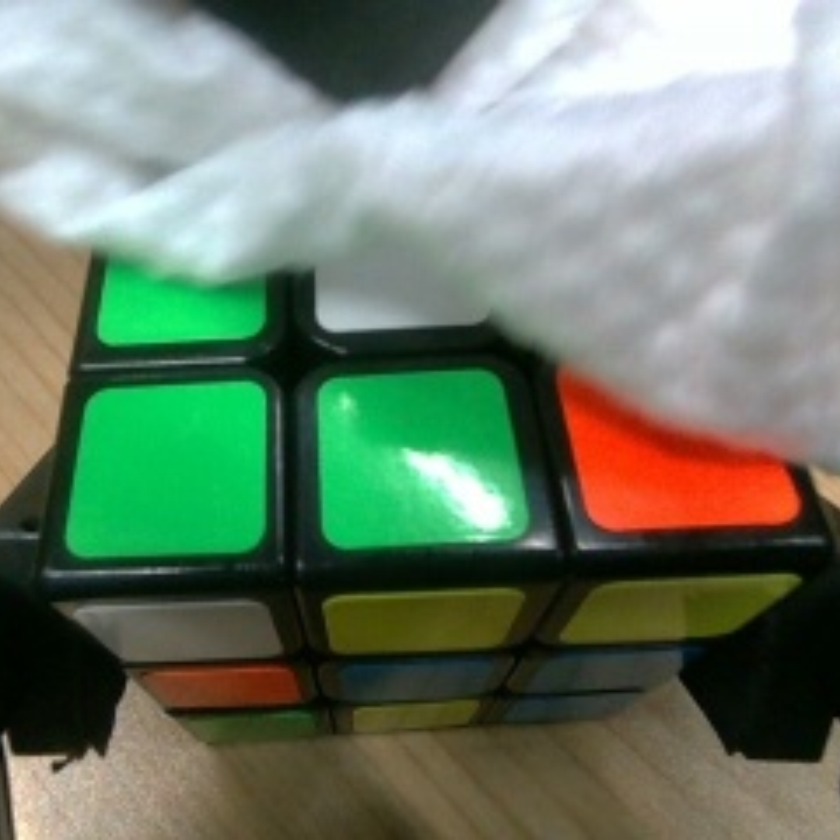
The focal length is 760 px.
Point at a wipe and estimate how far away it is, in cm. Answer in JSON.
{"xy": [547, 194], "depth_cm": 5.3}
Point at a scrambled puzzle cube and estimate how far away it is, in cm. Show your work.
Position in the image: (393, 526)
Opposite edges: (39, 491), (835, 550)
Span in the image = sqrt((835 - 39)^2 + (550 - 491)^2) = 798 px
Actual span: about 6.0 cm
Depth = focal length * actual span / span in the image = 760 * 6.0 / 798 = 5.7 cm
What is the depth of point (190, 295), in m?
0.068
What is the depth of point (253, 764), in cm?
9.7
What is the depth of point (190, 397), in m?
0.063
